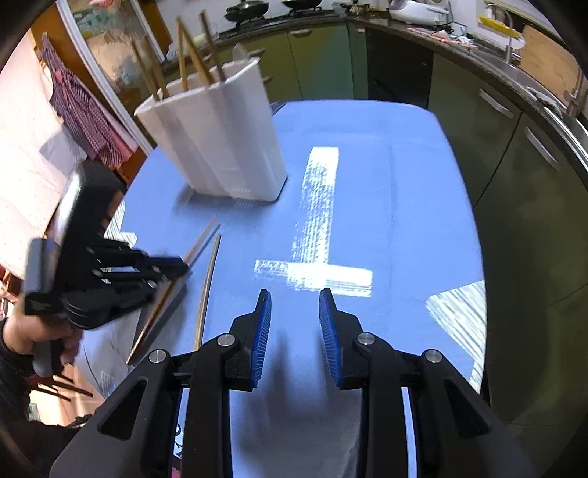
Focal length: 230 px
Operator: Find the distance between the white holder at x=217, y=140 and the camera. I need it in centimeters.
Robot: 19.1
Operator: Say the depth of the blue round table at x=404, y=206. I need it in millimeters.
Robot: 232
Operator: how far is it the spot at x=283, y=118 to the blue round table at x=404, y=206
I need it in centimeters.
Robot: 27.0
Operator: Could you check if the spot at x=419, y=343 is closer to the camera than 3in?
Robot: No.
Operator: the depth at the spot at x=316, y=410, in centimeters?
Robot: 15.5
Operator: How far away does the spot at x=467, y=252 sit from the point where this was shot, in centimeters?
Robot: 18.9
